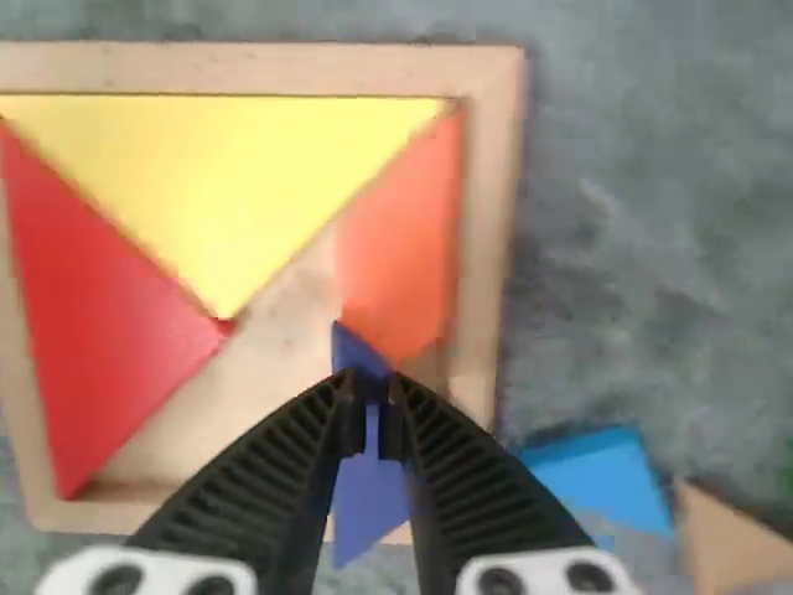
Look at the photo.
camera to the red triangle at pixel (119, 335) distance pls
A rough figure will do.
around 13 cm
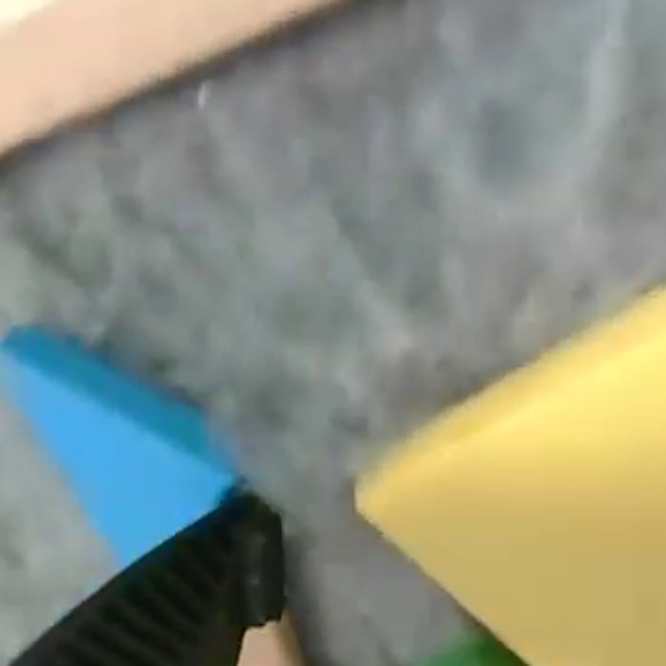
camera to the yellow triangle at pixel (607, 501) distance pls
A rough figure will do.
around 10 cm
